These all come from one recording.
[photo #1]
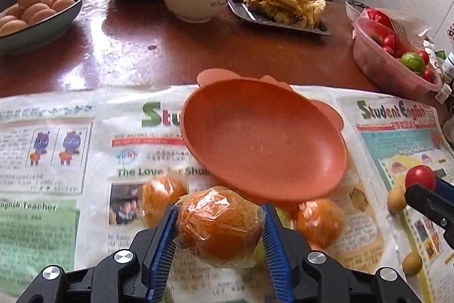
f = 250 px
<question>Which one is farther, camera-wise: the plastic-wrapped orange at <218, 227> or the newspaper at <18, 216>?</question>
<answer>the newspaper</answer>
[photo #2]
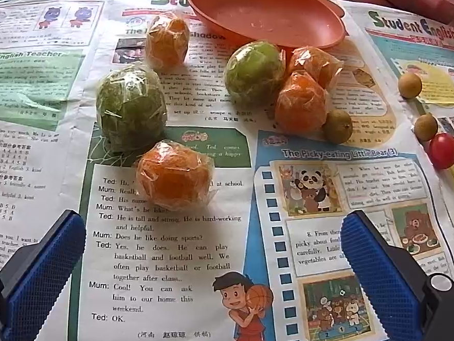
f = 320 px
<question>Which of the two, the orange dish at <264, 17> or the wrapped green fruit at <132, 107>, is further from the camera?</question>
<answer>the orange dish</answer>
